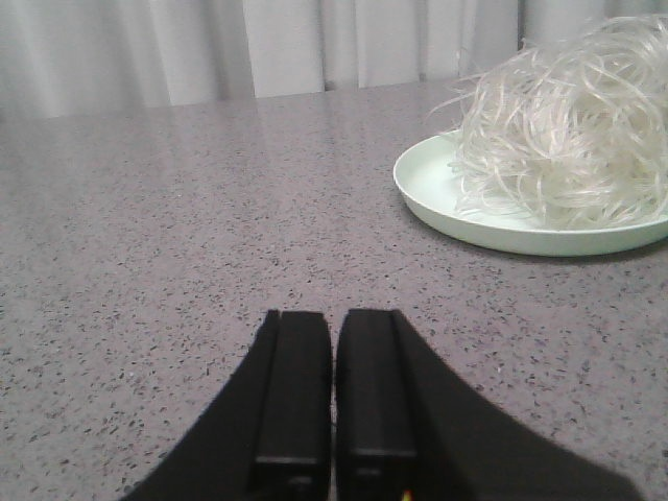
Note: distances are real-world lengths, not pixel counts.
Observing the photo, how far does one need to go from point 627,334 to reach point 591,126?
0.403 feet

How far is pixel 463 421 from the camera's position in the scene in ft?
0.237

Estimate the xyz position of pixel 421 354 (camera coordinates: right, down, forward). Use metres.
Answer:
(0.016, 0.023, 0.093)

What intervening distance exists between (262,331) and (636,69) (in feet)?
0.922

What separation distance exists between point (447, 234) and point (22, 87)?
2.107 ft

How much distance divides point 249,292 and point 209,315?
0.081 feet

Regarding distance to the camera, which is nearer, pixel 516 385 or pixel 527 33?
pixel 516 385

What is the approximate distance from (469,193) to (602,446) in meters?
0.198

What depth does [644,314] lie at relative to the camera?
223 mm

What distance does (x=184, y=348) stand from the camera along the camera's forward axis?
233 mm

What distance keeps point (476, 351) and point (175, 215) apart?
0.781 feet

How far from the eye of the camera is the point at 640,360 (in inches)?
7.85

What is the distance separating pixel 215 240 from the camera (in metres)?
0.325

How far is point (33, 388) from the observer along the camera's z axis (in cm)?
22.0

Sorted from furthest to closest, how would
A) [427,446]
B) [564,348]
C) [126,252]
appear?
1. [126,252]
2. [564,348]
3. [427,446]

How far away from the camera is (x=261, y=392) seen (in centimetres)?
8.2

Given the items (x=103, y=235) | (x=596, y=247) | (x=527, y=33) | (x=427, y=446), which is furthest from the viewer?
(x=527, y=33)

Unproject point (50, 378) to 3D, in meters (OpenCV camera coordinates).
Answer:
(-0.124, 0.066, 0.225)

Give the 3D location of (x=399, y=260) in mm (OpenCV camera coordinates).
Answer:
(36, 18, 282)

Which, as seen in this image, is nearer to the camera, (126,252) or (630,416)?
(630,416)

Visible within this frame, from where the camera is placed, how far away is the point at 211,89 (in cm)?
69.3

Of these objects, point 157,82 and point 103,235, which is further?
point 157,82

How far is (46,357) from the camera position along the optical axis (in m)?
0.238
